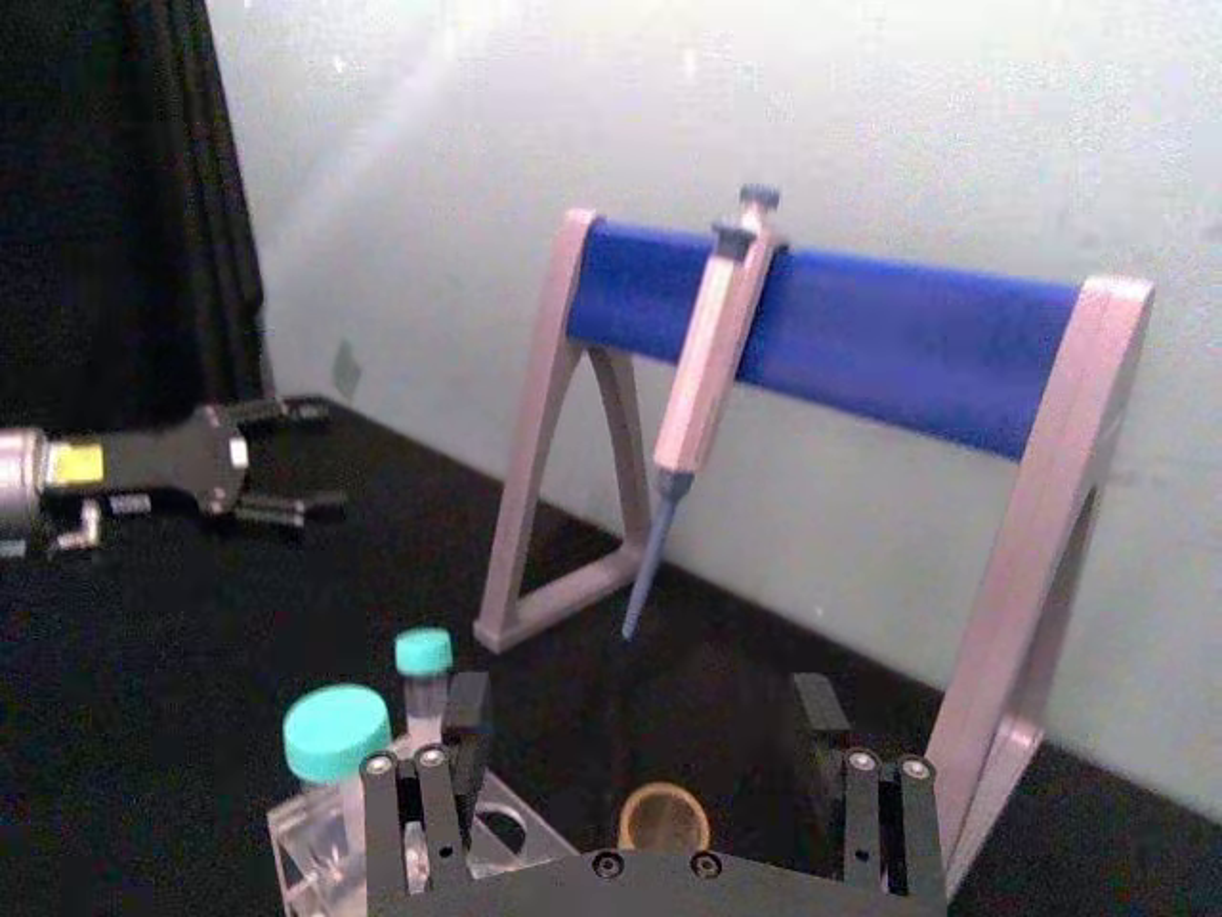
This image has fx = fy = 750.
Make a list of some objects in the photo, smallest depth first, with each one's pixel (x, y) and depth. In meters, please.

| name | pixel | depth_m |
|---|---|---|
| tube with teal cap | [329, 732] | 0.249 |
| tube with teal cap | [422, 656] | 0.291 |

